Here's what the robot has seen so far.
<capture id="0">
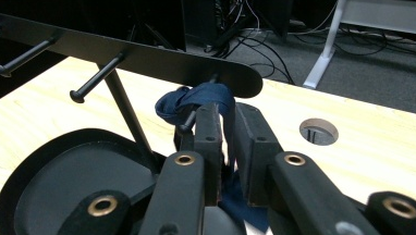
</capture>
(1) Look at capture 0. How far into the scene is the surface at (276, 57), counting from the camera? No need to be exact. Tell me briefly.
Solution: Depth: 156 centimetres.
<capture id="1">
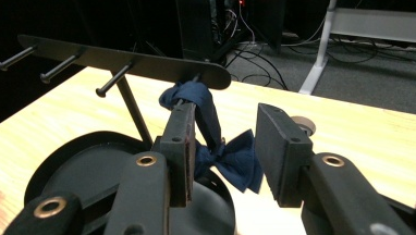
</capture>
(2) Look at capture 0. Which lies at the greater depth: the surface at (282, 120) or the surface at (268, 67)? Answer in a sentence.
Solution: The surface at (268, 67) is further.
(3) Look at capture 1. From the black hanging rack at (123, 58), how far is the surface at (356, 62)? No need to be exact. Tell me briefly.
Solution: Roughly 173 centimetres.
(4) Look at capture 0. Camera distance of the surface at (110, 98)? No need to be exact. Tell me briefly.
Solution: Approximately 42 centimetres.
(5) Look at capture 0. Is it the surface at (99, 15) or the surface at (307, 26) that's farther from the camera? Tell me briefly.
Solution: Probably the surface at (307, 26).
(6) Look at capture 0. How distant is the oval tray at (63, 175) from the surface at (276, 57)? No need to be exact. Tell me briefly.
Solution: Approximately 148 centimetres.
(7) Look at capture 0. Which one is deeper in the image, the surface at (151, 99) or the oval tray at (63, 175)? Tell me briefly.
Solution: Probably the surface at (151, 99).
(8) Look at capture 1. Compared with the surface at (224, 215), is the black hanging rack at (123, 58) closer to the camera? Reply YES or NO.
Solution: YES
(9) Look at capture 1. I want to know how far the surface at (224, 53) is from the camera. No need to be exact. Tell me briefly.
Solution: About 171 centimetres.
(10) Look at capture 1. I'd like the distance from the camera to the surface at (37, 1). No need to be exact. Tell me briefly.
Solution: 106 centimetres.
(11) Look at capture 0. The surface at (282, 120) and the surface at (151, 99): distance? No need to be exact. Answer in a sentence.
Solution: It comes to 22 centimetres.
